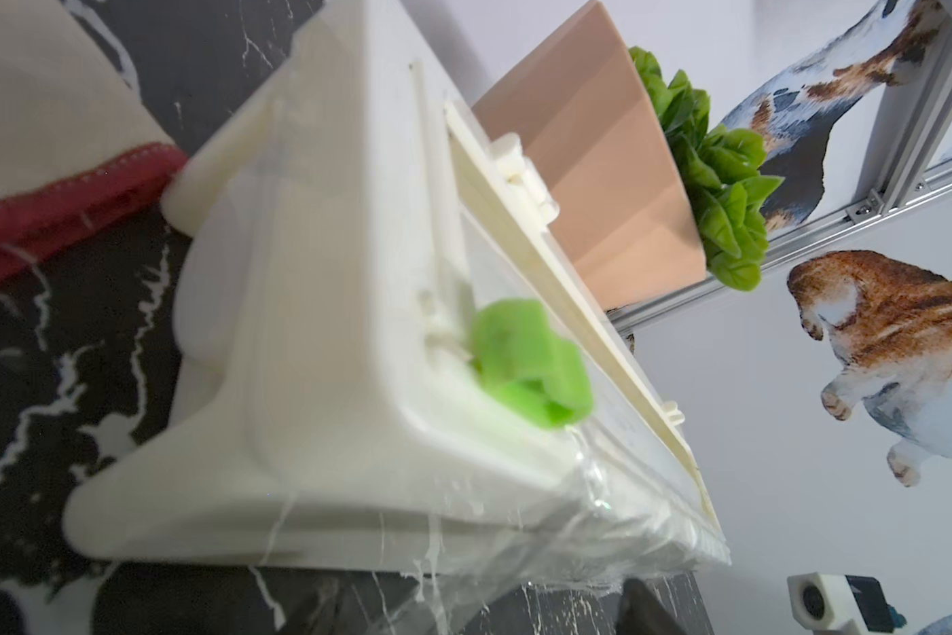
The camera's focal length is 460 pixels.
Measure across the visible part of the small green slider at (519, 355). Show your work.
True span: about 2.2 cm
Opposite edges: (482, 309), (575, 423)
Span in the image = sqrt((575 - 482)^2 + (423 - 309)^2) = 147 px
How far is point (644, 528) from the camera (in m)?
0.115
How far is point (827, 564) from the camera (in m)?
0.589
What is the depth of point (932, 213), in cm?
62.5
